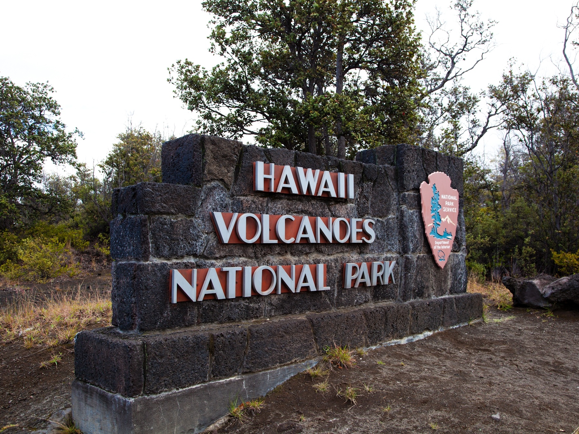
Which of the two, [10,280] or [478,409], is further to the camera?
[10,280]

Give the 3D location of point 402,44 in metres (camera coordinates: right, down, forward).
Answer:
(3.05, -4.65, 11.61)

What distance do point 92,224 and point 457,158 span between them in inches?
500

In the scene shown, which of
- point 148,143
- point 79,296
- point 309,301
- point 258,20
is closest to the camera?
point 309,301

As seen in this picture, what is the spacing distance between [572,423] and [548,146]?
26.3 ft

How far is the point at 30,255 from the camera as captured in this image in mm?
10415

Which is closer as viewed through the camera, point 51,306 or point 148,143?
point 51,306

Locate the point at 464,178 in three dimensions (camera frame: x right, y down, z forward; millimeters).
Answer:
(4787, -1062, 11767)

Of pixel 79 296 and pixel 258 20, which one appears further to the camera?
pixel 258 20

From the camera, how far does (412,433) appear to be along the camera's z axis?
2.68 metres

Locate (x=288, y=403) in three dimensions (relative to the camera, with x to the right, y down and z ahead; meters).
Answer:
(-0.01, 1.33, 3.08)

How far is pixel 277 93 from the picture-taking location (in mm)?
12741

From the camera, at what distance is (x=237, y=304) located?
3.25 m

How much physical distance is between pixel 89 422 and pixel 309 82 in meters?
12.1

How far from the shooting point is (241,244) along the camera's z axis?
3329mm

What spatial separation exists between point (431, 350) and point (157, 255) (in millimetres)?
2844

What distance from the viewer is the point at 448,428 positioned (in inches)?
107

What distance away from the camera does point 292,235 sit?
3.61m

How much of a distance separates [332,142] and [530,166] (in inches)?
232

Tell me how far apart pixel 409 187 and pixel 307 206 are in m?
1.42

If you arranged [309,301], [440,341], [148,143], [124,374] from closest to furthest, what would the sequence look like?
[124,374] < [309,301] < [440,341] < [148,143]

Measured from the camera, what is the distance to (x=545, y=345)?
14.7 feet

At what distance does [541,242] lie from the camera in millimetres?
9581
